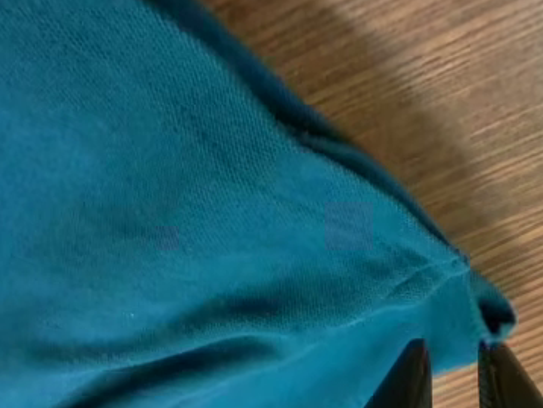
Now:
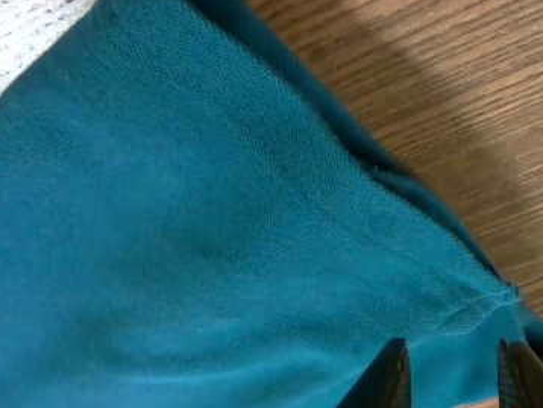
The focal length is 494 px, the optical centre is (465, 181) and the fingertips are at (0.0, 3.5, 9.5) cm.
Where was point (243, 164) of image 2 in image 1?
[159, 133]
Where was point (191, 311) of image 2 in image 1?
[118, 295]
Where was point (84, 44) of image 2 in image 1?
out of view
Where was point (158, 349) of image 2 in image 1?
[87, 339]
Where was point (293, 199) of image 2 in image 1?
[216, 168]
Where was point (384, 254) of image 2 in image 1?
[322, 222]
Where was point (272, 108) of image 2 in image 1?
[185, 69]
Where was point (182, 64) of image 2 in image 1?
[75, 20]
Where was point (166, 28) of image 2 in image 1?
out of view
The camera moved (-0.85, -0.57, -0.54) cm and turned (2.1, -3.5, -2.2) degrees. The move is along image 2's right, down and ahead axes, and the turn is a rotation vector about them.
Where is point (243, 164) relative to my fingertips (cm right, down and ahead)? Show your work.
Same point in image 1: (159, 133)
Lens distortion: small
Without the rotation = (159, 133) rotated by (-2.1, 3.5, 2.2) degrees = (202, 142)
Shift in x = 202 - 243 = -41 px
Pixels from centre = 202 - 465 = -263 px
Depth = (focal length * move right - pixels from centre * move ahead) / shift = (494 * (-0.85) - (-263) * (-0.54)) / (-41) = (-419.9 - 142.02) / (-41) = -561.92 / (-41) = 13.7 cm
Right of the camera = (x - centre x) * depth / focal length = (243 - 465) * 13.7 / 494 = -6.2 cm
Down from the camera = (y - centre y) * depth / focal length = (164 - 181) * 13.7 / 494 = -0.5 cm
Offset = (right, down, depth) - fingertips = (-6.2, -0.5, 13.7) - (0.0, 3.5, 9.5) = (-6.2, -4.0, 4.2) cm
Between the fingers? no
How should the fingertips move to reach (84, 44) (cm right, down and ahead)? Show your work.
Same point in image 1: out of view, so can't triangulate
Depth ~ 11.9 cm
Right of the camera ~ -9.3 cm
Down from the camera ~ -3.4 cm
Offset = (right, down, depth) - fingertips = (-9.3, -3.4, 11.9) - (0.0, 3.5, 9.5) = (-9.3, -6.9, 2.4) cm
Between the fingers? no
